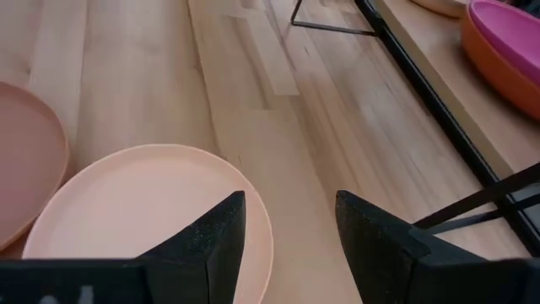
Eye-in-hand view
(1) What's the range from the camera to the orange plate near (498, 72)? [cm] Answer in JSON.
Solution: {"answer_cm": 23.5}
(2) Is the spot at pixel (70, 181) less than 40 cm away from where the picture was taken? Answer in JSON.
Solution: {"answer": true}
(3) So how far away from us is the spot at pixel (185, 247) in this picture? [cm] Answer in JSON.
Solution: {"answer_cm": 6.2}
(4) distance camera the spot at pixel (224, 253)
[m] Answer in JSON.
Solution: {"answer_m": 0.070}
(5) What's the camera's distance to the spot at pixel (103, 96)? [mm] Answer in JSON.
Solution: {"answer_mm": 301}
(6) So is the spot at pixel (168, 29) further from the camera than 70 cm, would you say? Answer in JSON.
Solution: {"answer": false}
